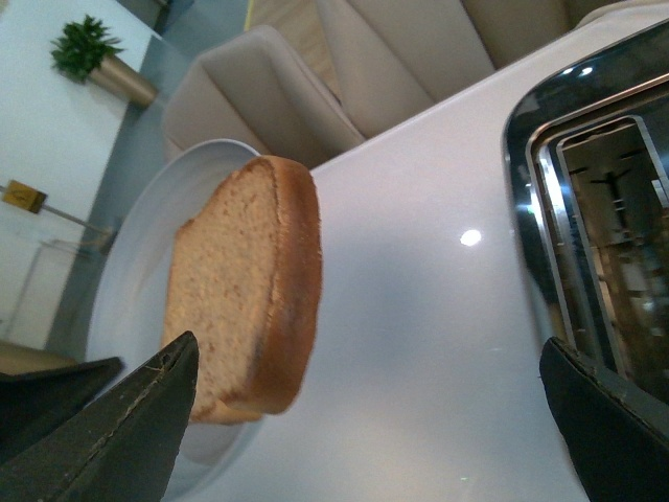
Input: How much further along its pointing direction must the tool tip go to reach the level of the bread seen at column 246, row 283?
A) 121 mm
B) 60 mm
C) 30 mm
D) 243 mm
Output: B) 60 mm
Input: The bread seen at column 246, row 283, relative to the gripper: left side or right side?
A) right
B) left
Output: B) left
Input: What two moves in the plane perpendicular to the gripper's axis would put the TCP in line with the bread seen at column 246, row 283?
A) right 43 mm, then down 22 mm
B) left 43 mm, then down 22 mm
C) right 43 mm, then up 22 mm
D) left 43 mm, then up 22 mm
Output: B) left 43 mm, then down 22 mm
